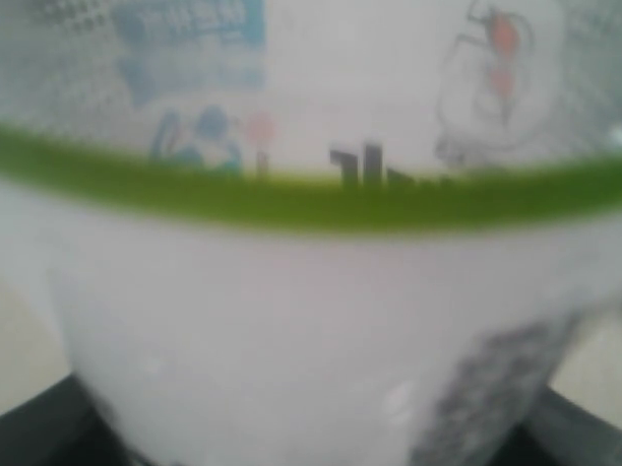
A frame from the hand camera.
**Depth reading at point column 19, row 367, in cm?**
21.5cm.

**Find the distance between point column 19, row 367 and point column 15, row 382. Measure in cm.**
0.7cm.

**How far away does point column 42, row 343 sit from the point where this was shot, in cm?**
22.1cm.

